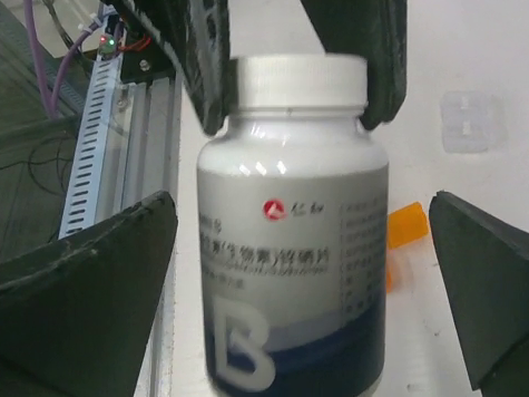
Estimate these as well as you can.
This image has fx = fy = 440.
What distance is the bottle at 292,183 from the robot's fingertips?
About 0.062 m
